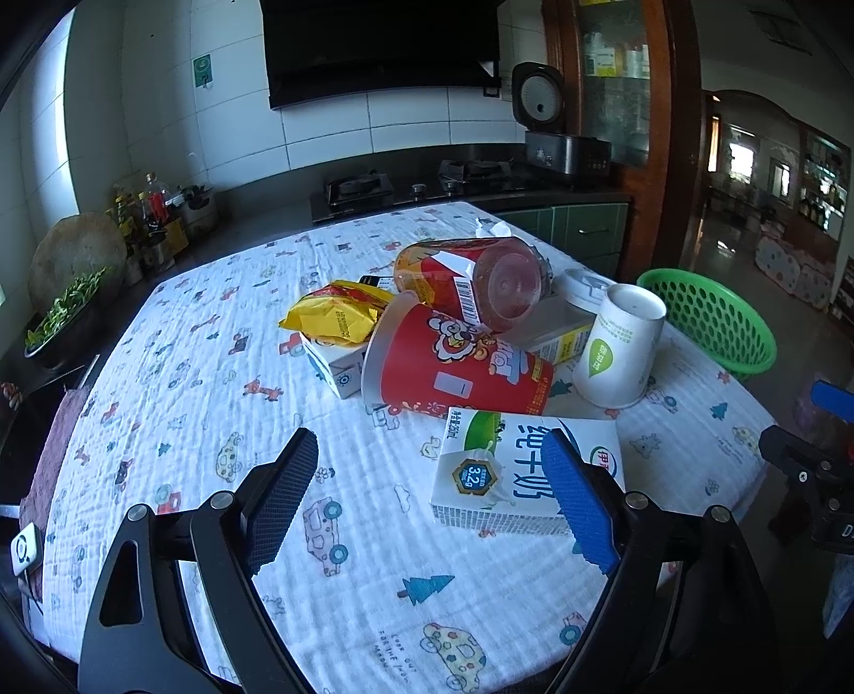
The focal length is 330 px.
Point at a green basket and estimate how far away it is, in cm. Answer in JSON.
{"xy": [704, 309], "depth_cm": 45.6}
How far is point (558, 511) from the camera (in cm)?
14.3
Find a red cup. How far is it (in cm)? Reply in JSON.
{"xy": [428, 362], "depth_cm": 20.3}
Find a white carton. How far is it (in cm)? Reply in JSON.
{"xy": [490, 483], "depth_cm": 15.9}
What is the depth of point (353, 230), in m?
0.631
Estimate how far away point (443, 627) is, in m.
0.129
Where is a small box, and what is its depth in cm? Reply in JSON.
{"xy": [336, 364], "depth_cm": 25.0}
